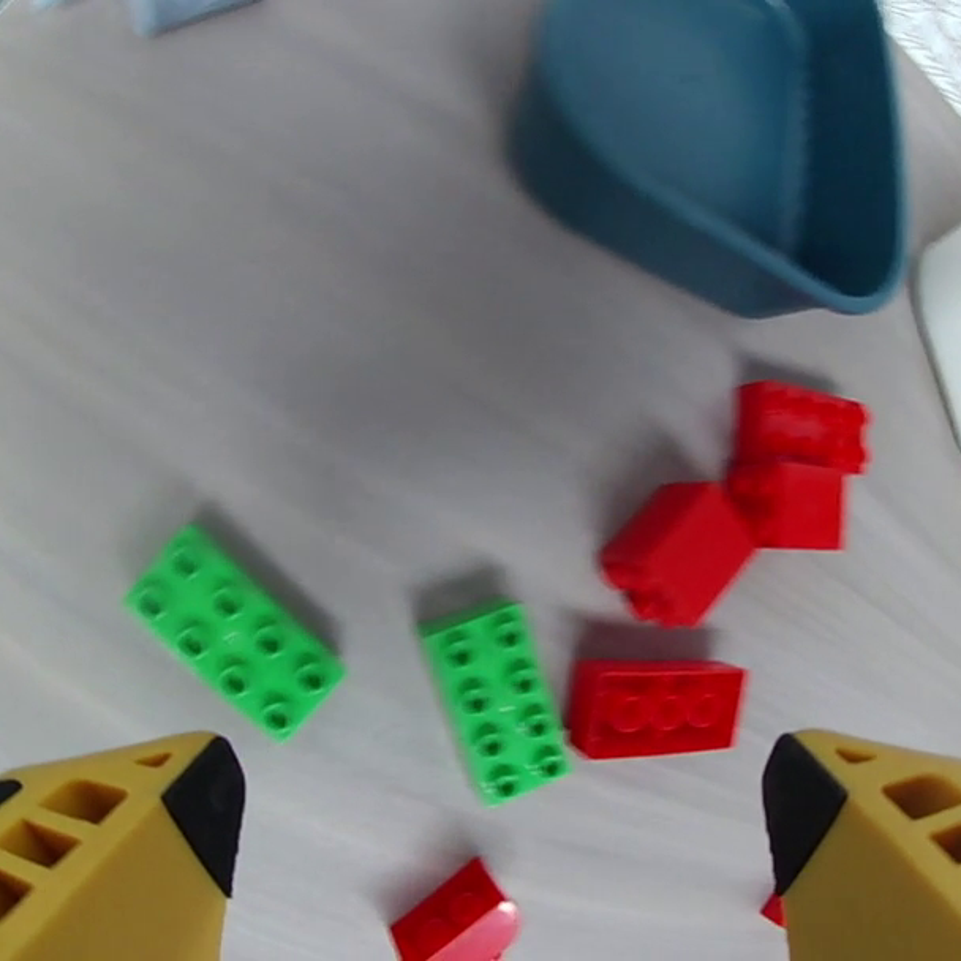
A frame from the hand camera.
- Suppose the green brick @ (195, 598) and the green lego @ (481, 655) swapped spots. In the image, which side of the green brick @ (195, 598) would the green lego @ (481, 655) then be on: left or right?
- left
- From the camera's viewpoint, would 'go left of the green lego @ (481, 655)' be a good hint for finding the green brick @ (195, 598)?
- yes
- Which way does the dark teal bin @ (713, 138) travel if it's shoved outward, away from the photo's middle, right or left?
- right
